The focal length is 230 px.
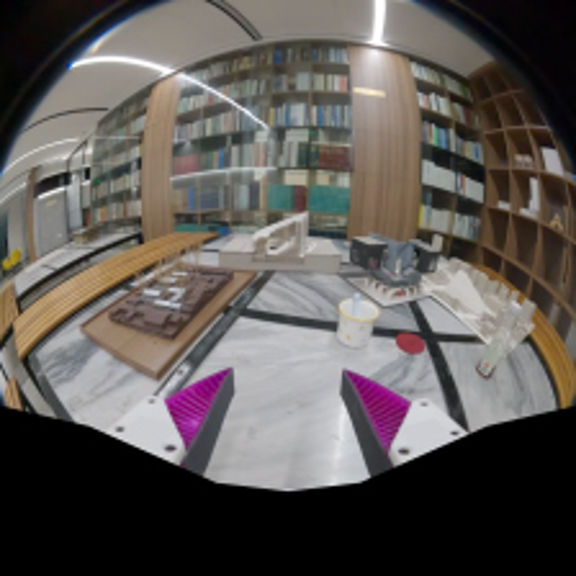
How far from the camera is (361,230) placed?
2.218 meters

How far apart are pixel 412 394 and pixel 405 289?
0.493 metres

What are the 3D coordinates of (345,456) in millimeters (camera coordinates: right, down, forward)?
(92, 270, 273)

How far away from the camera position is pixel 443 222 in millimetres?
1963

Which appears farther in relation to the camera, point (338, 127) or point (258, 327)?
point (338, 127)

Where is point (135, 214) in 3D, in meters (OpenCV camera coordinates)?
(-2.412, -1.143, 2.786)

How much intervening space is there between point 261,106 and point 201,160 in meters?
0.971

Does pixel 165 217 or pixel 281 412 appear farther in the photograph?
pixel 165 217

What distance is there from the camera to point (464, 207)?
2.231 metres

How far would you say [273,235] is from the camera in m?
1.048

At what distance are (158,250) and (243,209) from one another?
1.188 metres

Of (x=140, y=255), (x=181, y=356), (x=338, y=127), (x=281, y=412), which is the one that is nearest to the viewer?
(x=281, y=412)

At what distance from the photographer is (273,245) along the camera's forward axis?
3.442 feet

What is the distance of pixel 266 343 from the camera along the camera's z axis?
1.794 ft

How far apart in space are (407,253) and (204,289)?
72.3 centimetres

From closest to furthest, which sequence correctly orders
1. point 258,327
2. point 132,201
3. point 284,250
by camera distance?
1. point 258,327
2. point 284,250
3. point 132,201

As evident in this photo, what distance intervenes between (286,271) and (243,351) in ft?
1.782

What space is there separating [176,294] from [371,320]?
0.576 metres

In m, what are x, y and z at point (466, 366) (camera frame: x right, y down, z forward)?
(0.477, 0.211, 0.424)

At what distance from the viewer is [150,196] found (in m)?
2.596

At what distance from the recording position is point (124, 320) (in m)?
0.534

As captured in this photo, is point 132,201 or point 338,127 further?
point 132,201

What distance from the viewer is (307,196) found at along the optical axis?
7.346 ft
